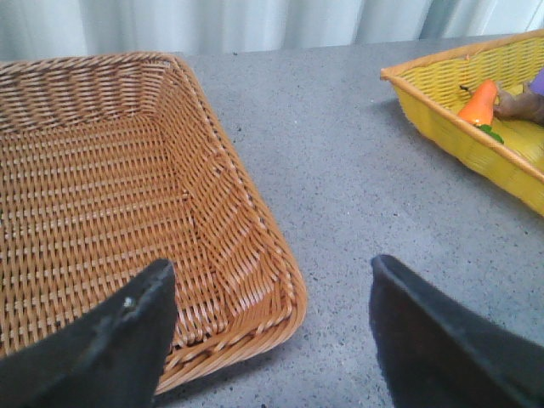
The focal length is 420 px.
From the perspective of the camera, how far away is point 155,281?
9.5cm

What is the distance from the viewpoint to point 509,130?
1.720 feet

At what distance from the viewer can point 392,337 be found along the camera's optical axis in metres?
0.098

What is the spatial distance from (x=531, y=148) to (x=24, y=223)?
53.2 centimetres

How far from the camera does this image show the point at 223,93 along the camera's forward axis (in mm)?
522

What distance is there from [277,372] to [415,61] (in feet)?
1.238

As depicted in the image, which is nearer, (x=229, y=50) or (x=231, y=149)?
(x=231, y=149)

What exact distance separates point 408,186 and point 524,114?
0.220 meters

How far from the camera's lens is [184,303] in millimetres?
289

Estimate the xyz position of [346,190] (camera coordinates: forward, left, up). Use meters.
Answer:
(0.418, -0.074, -0.004)

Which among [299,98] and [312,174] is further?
[299,98]

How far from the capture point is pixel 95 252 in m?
0.314

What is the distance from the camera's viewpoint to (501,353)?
6.5 cm

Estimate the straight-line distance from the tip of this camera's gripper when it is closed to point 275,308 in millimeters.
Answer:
134

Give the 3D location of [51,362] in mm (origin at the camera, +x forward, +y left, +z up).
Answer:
(62, 32, -26)

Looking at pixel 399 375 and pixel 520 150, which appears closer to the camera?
pixel 399 375

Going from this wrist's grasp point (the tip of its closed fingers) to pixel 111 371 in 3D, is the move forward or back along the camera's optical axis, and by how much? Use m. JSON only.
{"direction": "back", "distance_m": 0.045}

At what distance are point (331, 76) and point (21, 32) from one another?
40.3 centimetres

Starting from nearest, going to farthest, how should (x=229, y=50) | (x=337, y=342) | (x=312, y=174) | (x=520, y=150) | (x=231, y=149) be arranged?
(x=337, y=342) < (x=231, y=149) < (x=312, y=174) < (x=520, y=150) < (x=229, y=50)

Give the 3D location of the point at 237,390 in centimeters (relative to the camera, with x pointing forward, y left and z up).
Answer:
(26.6, 2.2, -12.8)

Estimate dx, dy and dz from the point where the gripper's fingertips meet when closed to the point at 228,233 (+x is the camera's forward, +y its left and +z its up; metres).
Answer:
(0.191, 0.032, -0.001)

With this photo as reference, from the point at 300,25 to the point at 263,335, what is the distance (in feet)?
1.778

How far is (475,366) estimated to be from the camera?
63mm

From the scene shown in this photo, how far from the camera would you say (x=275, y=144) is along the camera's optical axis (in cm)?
45.8

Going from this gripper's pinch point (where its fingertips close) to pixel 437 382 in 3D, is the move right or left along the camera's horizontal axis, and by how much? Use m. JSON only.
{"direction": "right", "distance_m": 0.030}

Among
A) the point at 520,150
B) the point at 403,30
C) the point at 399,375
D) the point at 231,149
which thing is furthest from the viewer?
the point at 403,30

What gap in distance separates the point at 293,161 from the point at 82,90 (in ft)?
0.730
